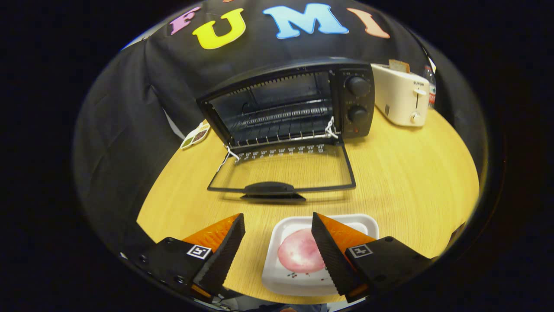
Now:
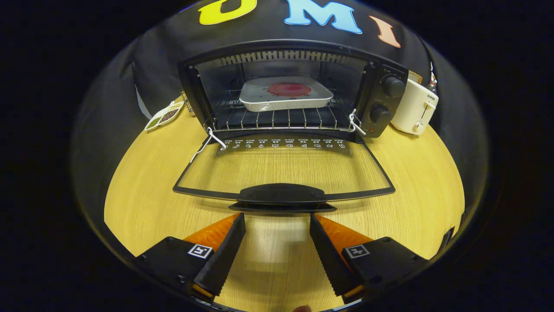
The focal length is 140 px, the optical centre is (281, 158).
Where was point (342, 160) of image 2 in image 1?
[329, 161]
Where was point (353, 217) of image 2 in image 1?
[333, 207]
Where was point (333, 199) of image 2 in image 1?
[302, 189]
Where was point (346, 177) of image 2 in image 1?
[331, 174]
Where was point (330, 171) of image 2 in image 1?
[317, 170]
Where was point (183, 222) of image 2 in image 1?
[210, 210]
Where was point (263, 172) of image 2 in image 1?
[266, 174]
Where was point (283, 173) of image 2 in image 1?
[280, 174]
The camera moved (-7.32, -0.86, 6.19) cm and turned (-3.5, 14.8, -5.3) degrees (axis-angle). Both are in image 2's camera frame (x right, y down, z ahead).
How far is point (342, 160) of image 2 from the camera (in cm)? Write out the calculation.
Match in image 1: (329, 161)
Lens distortion: small
With the camera's turn undone = (329, 161) rotated by (3.5, -14.8, 5.3) degrees = (291, 155)
Parallax in x = 291 - 342 = -51 px
Pixels from centre = 291 - 281 = 10 px
Depth = (focal length * move right - pixels from centre * move ahead) / parallax = (140 * (-7.32) - 10 * 6.19) / (-51) = (-1024.8 - 61.9) / (-51) = -1086.7 / (-51) = 21.3 cm
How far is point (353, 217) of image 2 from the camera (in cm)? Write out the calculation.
Match in image 1: (333, 207)
Lens distortion: too large to triangulate
Depth: about 14.8 cm
